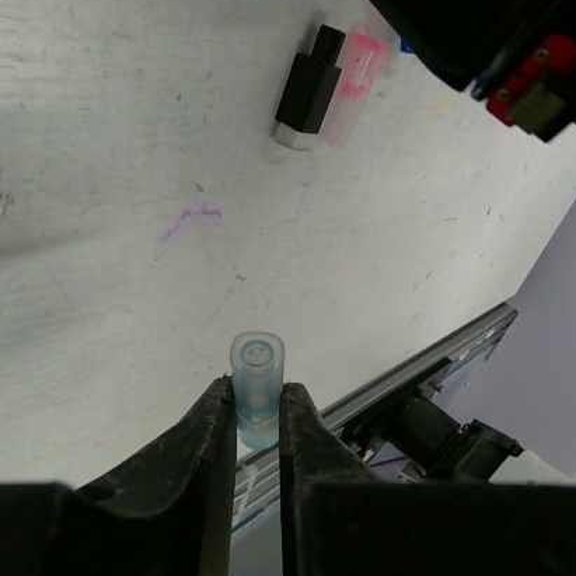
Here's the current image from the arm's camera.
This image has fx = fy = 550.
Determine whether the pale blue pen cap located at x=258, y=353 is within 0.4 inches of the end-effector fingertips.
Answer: No
